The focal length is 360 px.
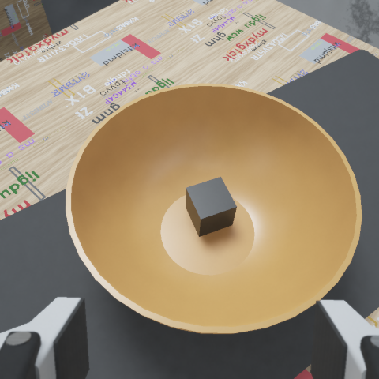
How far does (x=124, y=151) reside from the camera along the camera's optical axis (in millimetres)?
272

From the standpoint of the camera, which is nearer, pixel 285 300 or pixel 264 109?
pixel 285 300

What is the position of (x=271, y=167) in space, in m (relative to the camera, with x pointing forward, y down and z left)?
(0.287, -0.017, -0.065)

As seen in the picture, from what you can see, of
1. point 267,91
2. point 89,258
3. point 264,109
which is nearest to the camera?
point 89,258

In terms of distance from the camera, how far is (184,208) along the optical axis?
0.946ft

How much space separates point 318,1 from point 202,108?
0.489 metres

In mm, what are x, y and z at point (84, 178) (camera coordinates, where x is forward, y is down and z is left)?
(237, -7, 68)

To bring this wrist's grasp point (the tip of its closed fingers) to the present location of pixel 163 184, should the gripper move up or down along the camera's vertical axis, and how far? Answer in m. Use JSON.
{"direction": "up", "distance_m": 0.043}

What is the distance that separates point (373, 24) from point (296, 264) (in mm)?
530

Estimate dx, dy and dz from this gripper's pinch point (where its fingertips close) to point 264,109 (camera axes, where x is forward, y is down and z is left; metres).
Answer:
(0.176, -0.099, -0.054)

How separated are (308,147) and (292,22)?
0.251 m

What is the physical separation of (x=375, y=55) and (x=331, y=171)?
0.797ft

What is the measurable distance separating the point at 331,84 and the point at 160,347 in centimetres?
30.7

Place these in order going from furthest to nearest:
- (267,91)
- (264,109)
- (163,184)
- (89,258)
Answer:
(267,91)
(163,184)
(264,109)
(89,258)

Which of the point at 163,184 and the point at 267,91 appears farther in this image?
the point at 267,91

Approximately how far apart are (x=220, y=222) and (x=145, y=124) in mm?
92

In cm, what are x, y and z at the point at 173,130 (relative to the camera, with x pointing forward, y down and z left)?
(28.9, -4.7, 1.3)

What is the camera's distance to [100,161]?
0.254 m

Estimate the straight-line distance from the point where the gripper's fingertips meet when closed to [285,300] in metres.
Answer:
0.133

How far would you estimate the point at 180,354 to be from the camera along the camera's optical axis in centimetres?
23.4

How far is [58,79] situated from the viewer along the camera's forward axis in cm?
37.5

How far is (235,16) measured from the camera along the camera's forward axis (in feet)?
1.459

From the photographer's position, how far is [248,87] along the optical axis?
37.5 centimetres

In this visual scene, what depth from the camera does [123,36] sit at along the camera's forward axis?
0.417 m

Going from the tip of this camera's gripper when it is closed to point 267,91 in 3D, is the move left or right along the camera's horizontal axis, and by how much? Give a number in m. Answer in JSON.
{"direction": "right", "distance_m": 0.077}

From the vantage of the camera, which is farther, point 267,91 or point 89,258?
point 267,91

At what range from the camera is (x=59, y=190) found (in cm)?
30.1
